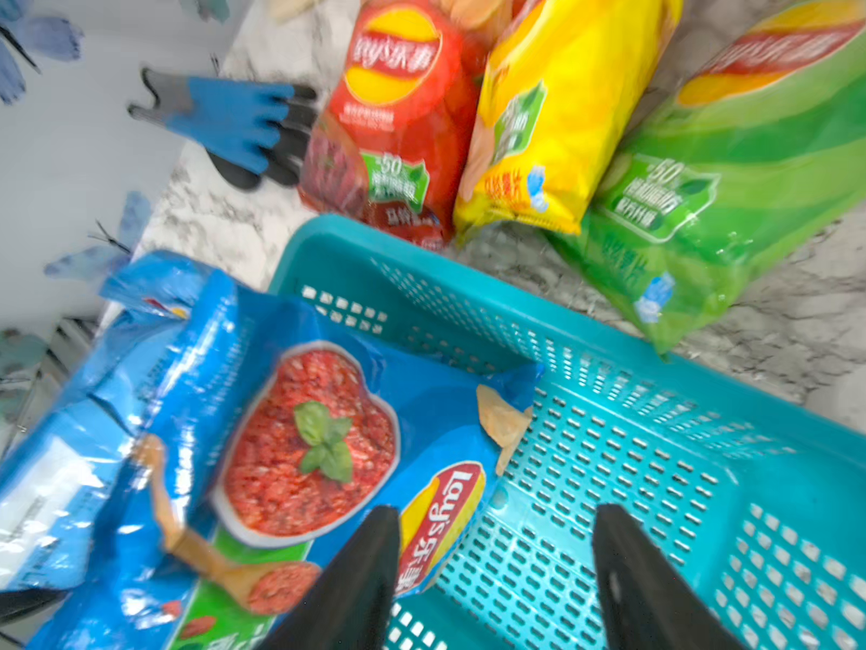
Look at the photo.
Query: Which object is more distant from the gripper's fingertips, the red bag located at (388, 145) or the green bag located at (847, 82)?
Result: the red bag
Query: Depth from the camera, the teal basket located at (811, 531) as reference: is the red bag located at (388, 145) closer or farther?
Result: farther
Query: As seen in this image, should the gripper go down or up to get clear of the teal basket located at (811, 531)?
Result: up
